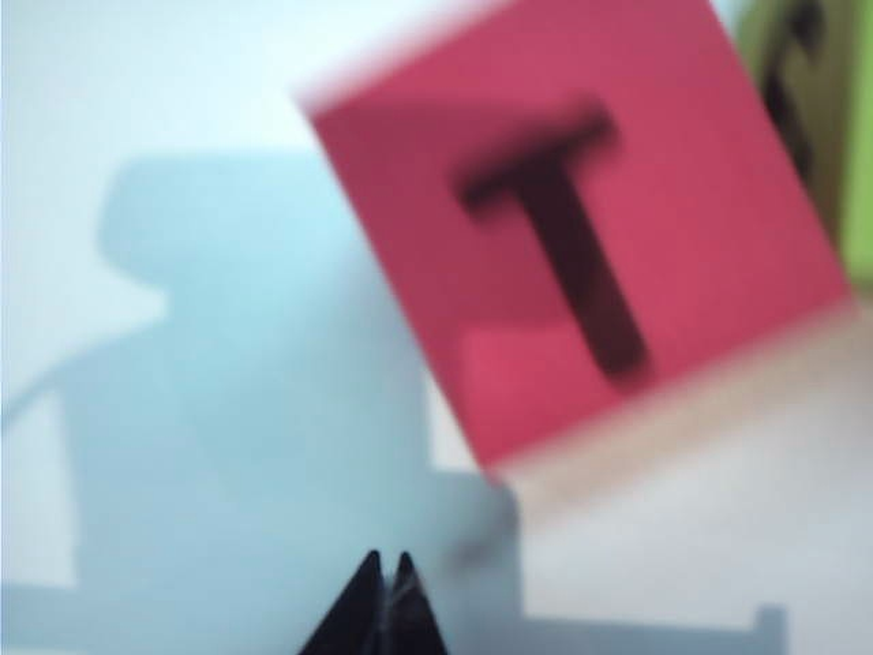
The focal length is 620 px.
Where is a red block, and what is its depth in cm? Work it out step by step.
Position in the image: (583, 208)
Edges: (394, 288), (763, 110)
Size in the image = √((763 − 394)² + (288 − 110)²) = 410 px
True size ≈ 4.6 cm
Depth = focal length × true size ÷ size in the image = 620 × 4.6 ÷ 410 = 7.0 cm
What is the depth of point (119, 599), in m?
0.14
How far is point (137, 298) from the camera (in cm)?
13.3
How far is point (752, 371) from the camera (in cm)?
12.1
